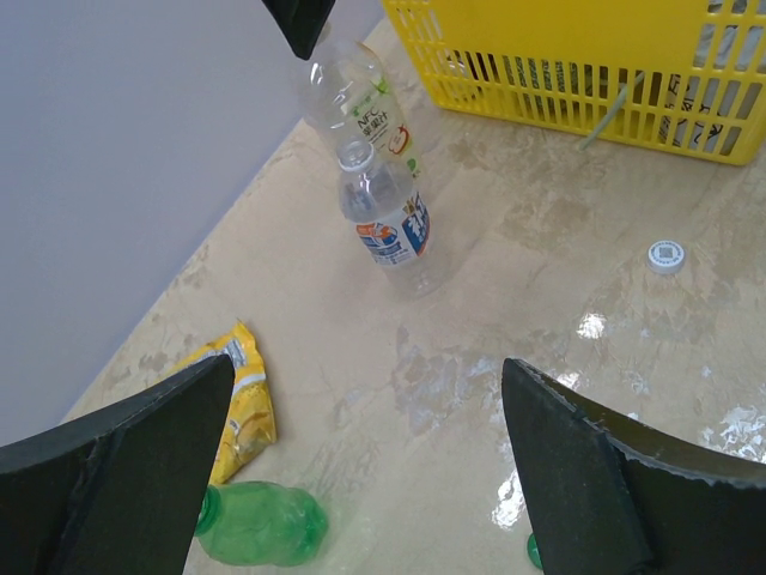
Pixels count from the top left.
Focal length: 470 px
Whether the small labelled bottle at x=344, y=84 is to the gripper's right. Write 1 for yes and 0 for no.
0
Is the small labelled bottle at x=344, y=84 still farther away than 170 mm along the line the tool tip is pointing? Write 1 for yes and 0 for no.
1
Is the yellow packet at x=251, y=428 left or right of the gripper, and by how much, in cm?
Around 12.8 cm to the left.
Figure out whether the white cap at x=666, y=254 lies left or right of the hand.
It's right for the white cap at x=666, y=254.
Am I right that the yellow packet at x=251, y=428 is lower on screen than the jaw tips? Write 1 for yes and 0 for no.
1.
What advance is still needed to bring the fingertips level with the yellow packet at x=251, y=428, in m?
That'd be 0.126 m.
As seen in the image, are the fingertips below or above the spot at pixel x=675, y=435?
In the image, the fingertips are above the spot at pixel x=675, y=435.
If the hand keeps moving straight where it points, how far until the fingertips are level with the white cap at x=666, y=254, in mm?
Something like 226 mm.
